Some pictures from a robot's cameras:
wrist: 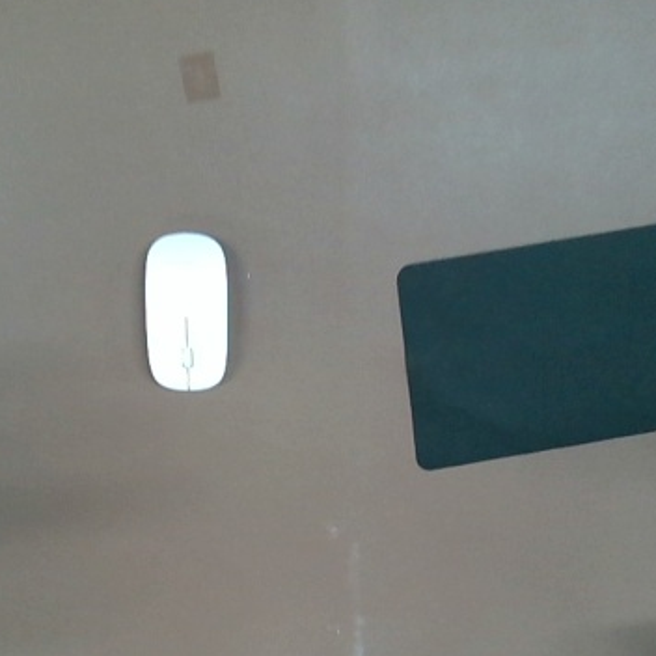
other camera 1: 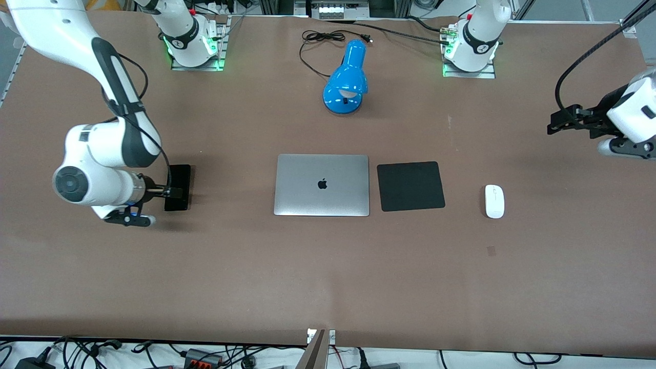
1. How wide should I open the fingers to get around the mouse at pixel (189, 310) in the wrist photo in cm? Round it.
6 centimetres
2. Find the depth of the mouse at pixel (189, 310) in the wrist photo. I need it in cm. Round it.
51 centimetres
